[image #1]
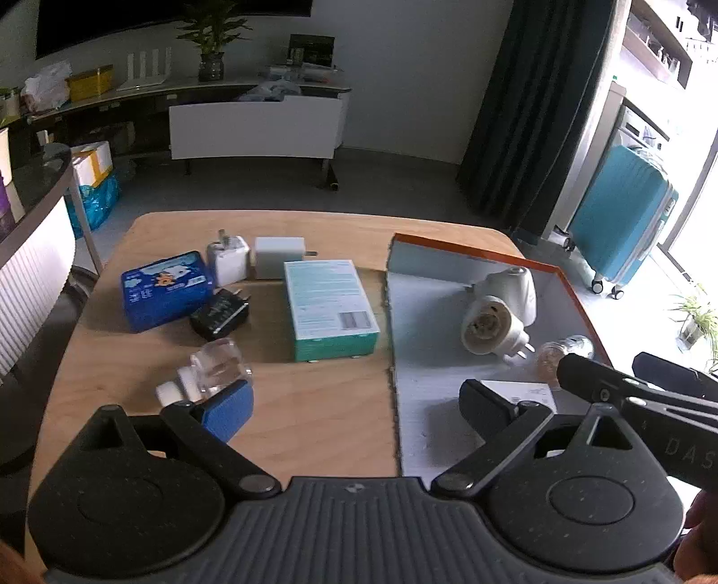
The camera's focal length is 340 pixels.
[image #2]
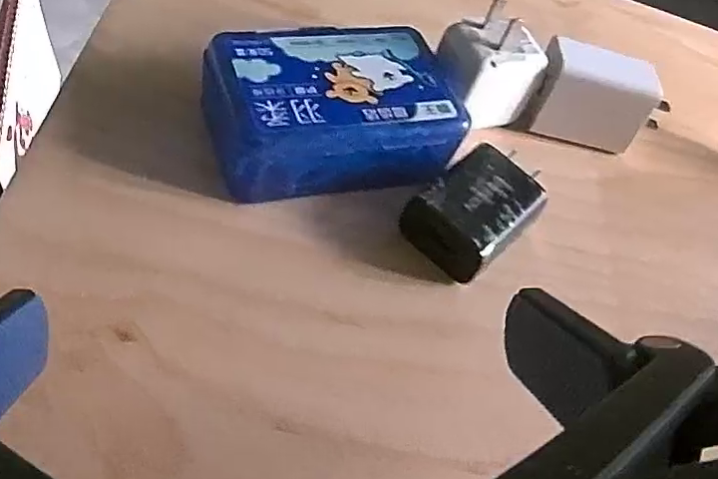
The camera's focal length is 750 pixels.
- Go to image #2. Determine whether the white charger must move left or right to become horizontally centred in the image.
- Left
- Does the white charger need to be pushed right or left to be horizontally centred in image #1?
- Right
